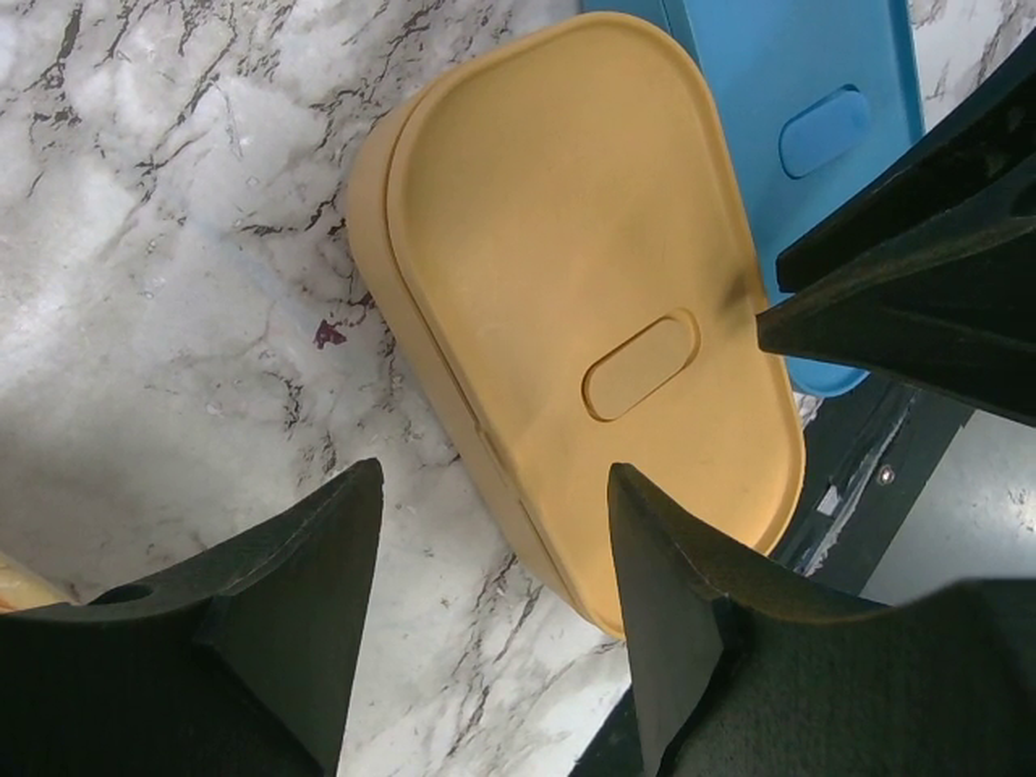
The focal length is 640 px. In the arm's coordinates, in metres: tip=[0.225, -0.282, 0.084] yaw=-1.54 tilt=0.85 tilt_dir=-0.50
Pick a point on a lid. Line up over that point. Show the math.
Lid: at (570, 227)
Spot straight below the gripper: (396, 423)
Error right in the image ≈ 0.033 m
Error up in the image ≈ 0.060 m
Image right, in the arm's axes = (cos(yaw), sin(yaw)) = (cos(-1.54), sin(-1.54)) = (0.031, -1.000)
Image up, in the arm's axes = (-sin(yaw), cos(yaw)) = (1.000, 0.031)
Move = error right × image right + error up × image up = 0.033 × (0.031, -1.000) + 0.060 × (1.000, 0.031) = (0.061, -0.031) m
Goal = tip + move = (0.225, -0.282) + (0.061, -0.031) = (0.286, -0.313) m
Distance to move = √(0.061² + (-0.031)²) = 0.068 m
Lined up before the move (within 0.02 m)? 0.068 ≥ 0.02, so no
